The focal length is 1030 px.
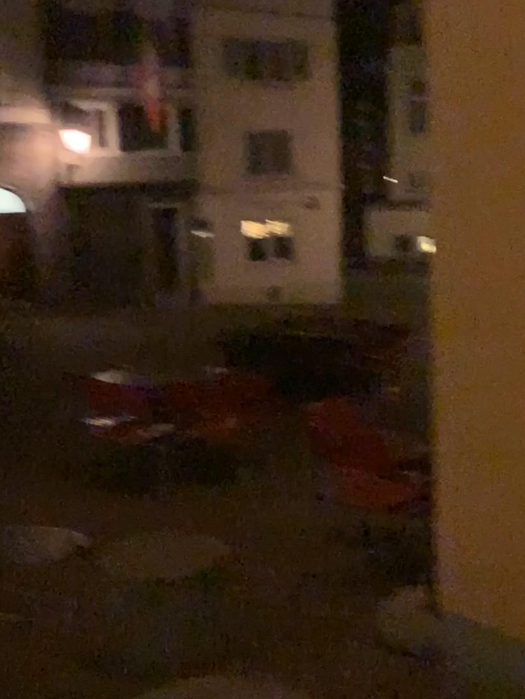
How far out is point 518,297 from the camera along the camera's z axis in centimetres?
295

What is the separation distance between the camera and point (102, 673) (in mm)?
3722

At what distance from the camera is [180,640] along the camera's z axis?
390 cm

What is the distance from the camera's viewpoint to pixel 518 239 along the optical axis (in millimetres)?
2917

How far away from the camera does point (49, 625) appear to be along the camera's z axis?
4.26 metres

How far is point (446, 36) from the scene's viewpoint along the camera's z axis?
117 inches

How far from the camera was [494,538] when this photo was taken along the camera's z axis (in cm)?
314
